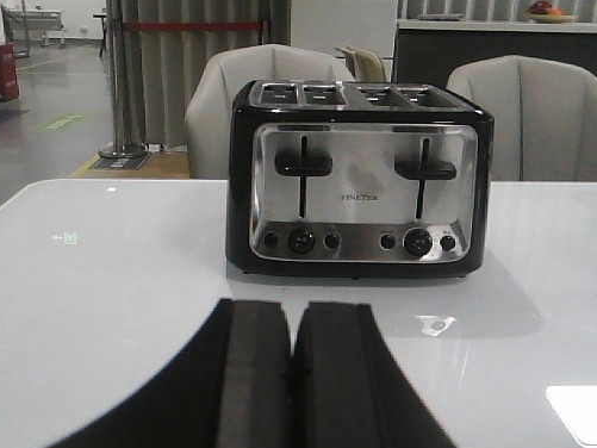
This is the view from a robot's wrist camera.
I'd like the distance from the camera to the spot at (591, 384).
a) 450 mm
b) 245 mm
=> a
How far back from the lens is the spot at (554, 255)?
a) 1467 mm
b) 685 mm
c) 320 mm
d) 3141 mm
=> b
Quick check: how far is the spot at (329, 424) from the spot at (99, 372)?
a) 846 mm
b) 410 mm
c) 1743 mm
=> b
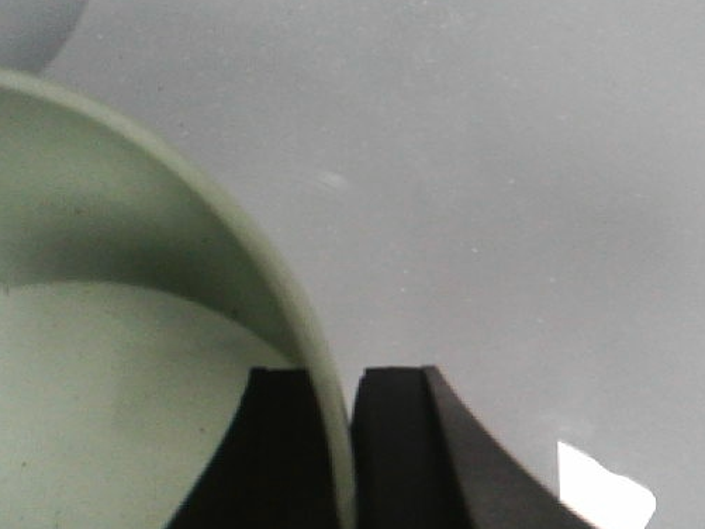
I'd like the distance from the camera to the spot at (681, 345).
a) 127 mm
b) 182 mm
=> b
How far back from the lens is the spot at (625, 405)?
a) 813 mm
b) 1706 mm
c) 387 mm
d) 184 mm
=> d
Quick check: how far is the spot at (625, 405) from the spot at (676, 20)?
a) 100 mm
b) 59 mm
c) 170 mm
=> a
